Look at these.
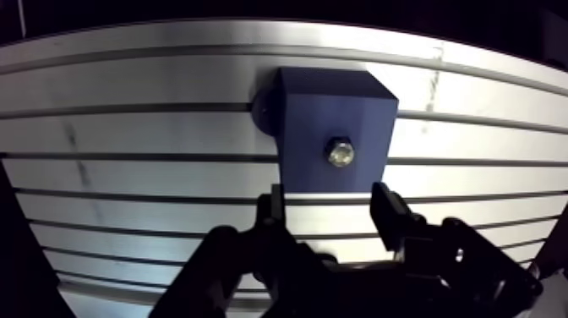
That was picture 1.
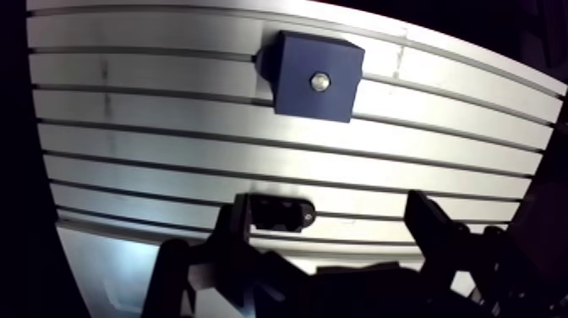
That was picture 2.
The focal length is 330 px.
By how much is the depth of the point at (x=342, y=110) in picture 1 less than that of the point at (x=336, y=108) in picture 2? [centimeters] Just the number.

10.0

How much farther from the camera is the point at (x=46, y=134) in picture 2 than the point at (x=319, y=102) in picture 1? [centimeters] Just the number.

18.0

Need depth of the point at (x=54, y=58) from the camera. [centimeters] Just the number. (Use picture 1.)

24.1

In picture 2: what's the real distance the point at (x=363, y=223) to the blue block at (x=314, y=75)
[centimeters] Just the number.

26.4

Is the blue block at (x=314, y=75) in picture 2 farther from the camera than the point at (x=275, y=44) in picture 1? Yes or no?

yes

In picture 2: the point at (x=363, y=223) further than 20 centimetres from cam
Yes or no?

yes

